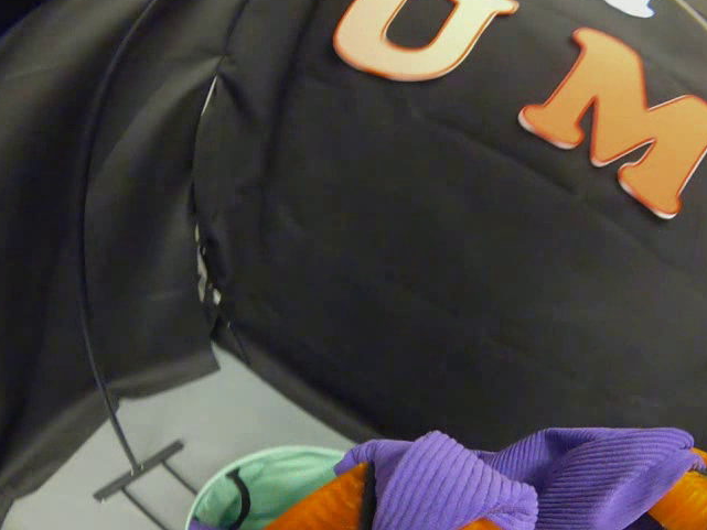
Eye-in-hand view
Q1. Given point <571, 367> and point <389, 361>, return the one closer to the camera.
A1. Point <571, 367>

Q2. how far is it point <322, 288> to point <361, 421>
Round it. Write numbers in words.
A2. Forty-one centimetres

Q3. Which lies at the greater depth: point <194, 344> or point <313, 67>?
A3. Point <194, 344>

Q4. depth of point <361, 421>
Round it. Write numbers in words.
A4. Eighty-two centimetres

Q5. What depth does the camera see point <274, 127> at? Round it. Write numbers in words.
A5. Seventy centimetres

Q6. Taking depth into account, what's the distance between point <571, 367> and point <274, 127>? Round it. Write numbers in words.
A6. Eighty-four centimetres

